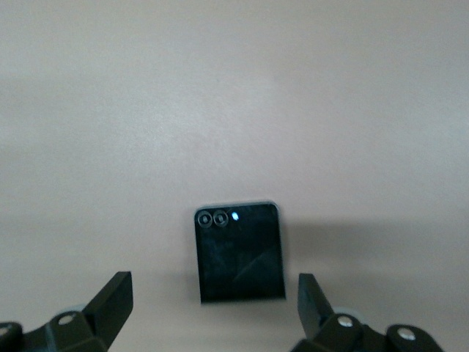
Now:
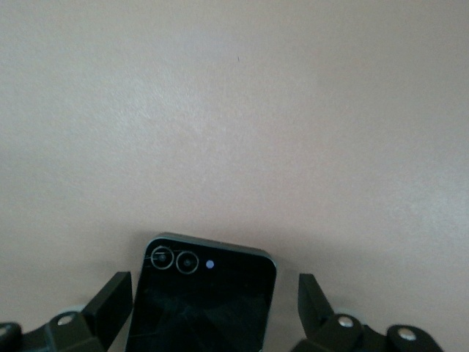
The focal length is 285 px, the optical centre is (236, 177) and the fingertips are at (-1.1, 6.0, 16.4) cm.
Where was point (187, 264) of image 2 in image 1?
[221, 219]
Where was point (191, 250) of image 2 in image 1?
[221, 210]
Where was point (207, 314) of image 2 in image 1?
[240, 260]
